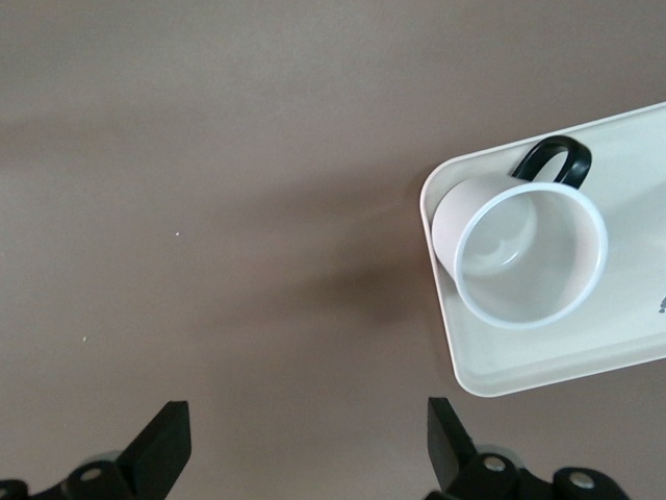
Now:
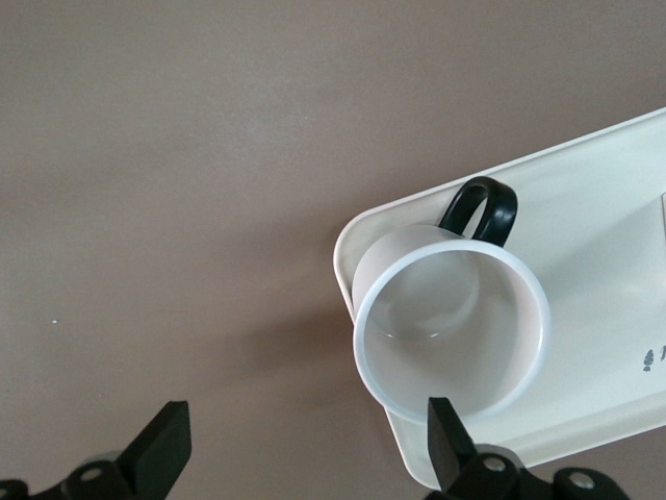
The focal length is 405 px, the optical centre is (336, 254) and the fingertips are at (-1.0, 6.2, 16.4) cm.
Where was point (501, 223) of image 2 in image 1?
[577, 173]
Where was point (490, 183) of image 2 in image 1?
[569, 140]
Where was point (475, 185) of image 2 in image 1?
[552, 142]
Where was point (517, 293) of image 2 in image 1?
[582, 231]
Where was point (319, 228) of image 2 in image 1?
[409, 170]
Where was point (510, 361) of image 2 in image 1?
[567, 285]
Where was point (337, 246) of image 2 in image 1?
[425, 185]
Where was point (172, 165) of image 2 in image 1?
[291, 105]
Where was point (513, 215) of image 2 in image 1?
[588, 167]
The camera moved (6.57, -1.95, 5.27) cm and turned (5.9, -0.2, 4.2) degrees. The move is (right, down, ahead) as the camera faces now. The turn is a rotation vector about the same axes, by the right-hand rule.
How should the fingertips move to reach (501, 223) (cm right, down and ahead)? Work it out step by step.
Same point in image 1: (577, 173)
Lens distortion: small
With the camera's turn undone = (577, 173) rotated by (-5.9, 0.2, -4.2) degrees = (570, 198)
Parallax in x = 570 - 501 = 69 px
Pixels from centre = 570 - 336 = 234 px
Depth = (focal length · move right - pixels from centre · move ahead) / parallax = (405 · 6.57 - 234 · 5.27) / 69 = (2660.85 - 1233.18) / 69 = 1427.67 / 69 = 20.7 cm
Right of the camera = (x - centre x) · depth / focal length = (501 - 336) · 20.7 / 405 = 8.4 cm
Down from the camera = (y - centre y) · depth / focal length = (223 - 254) · 20.7 / 405 = -1.6 cm
Offset = (right, down, depth) - fingertips = (8.4, -1.6, 20.7) - (-1.0, 6.2, 16.4) = (9.4, -7.8, 4.3) cm
Between the fingers? no
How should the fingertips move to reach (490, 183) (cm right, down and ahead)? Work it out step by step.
Same point in image 1: (569, 140)
Lens distortion: small
With the camera's turn undone = (569, 140) rotated by (-5.9, 0.2, -4.2) degrees = (558, 167)
Parallax in x = 558 - 490 = 68 px
Pixels from centre = 558 - 336 = 222 px
Depth = (focal length · move right - pixels from centre · move ahead) / parallax = (405 · 6.57 - 222 · 5.27) / 68 = (2660.85 - 1169.94) / 68 = 1490.91 / 68 = 21.9 cm
Right of the camera = (x - centre x) · depth / focal length = (490 - 336) · 21.9 / 405 = 8.3 cm
Down from the camera = (y - centre y) · depth / focal length = (183 - 254) · 21.9 / 405 = -3.8 cm
Offset = (right, down, depth) - fingertips = (8.3, -3.8, 21.9) - (-1.0, 6.2, 16.4) = (9.3, -10.0, 5.5) cm
Between the fingers? no
